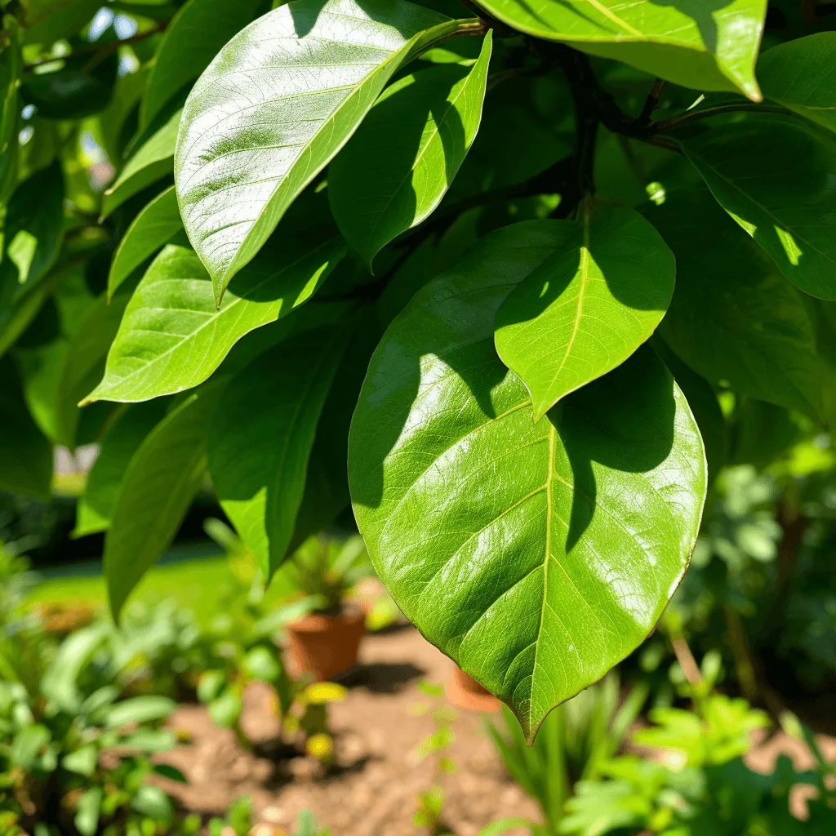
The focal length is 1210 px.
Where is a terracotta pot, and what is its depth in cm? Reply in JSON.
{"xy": [324, 642], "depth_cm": 319.4}
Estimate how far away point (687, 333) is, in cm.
140.8
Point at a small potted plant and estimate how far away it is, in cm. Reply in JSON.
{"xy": [329, 608], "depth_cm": 330.2}
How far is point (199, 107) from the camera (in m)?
1.34
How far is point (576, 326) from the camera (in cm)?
133.0
